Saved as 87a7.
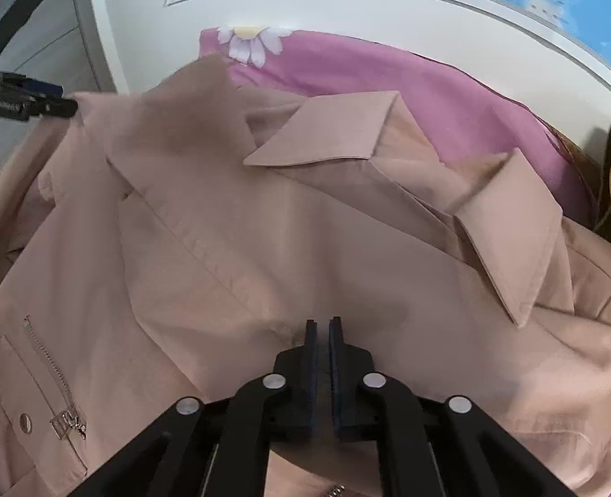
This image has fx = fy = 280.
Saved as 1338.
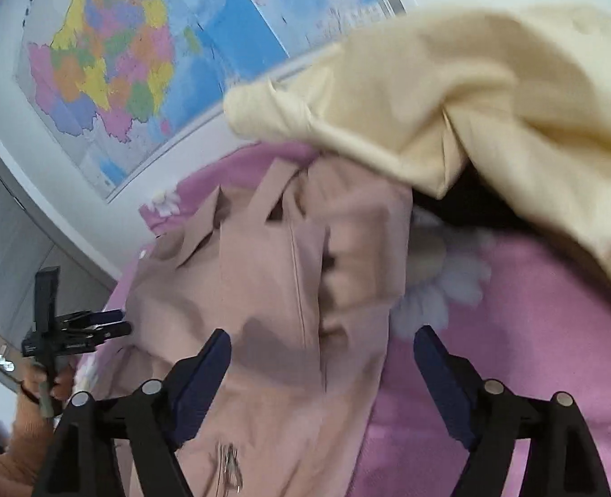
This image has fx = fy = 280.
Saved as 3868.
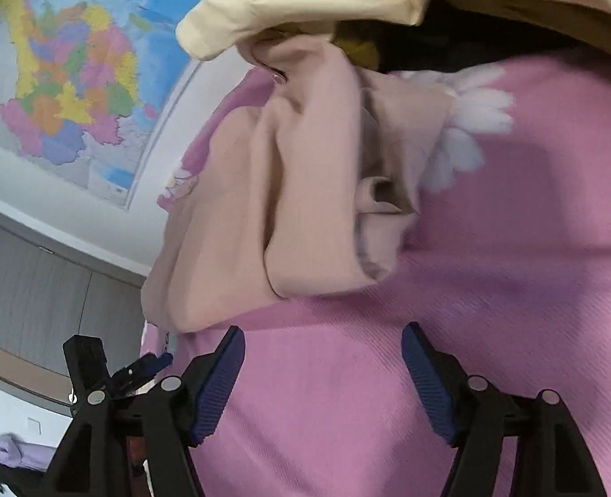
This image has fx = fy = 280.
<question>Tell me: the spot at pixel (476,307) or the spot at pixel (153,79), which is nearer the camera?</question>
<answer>spot at pixel (476,307)</answer>
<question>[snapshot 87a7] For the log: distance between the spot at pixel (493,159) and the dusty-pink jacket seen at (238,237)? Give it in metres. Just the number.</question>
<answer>0.20</answer>
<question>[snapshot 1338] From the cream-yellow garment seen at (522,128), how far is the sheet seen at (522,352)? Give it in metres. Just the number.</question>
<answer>0.13</answer>
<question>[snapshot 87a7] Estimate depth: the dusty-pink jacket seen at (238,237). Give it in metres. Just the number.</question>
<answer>0.14</answer>
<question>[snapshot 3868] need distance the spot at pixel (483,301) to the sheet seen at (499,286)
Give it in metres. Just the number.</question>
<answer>0.01</answer>
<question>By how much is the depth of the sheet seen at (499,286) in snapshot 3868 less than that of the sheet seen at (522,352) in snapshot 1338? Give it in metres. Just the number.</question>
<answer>0.03</answer>
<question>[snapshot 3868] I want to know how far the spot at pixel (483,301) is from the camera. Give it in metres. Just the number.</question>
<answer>0.09</answer>
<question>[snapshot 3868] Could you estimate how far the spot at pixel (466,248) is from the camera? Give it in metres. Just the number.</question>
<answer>0.10</answer>
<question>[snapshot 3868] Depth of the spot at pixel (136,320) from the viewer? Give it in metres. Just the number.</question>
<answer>1.29</answer>
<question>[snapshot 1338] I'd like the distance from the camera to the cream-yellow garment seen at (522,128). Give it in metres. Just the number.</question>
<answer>0.09</answer>
